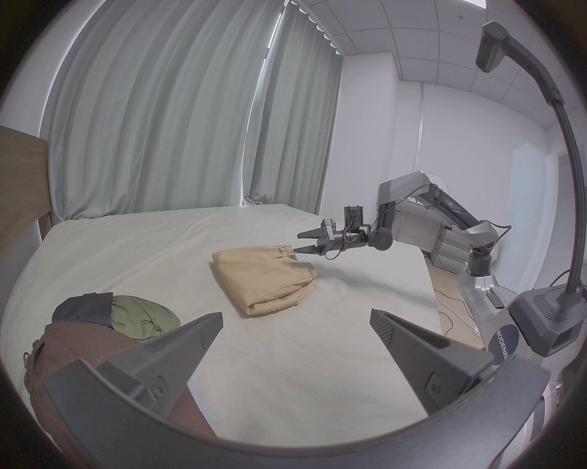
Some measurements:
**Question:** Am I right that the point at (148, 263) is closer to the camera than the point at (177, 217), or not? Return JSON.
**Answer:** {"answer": true}

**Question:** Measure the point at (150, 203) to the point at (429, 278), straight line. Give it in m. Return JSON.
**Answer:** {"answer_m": 1.643}

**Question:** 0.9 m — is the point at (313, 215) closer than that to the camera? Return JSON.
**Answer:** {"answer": false}

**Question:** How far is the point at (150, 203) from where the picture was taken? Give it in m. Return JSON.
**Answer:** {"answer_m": 0.827}

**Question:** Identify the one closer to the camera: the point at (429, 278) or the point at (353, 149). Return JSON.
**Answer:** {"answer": "point at (429, 278)"}

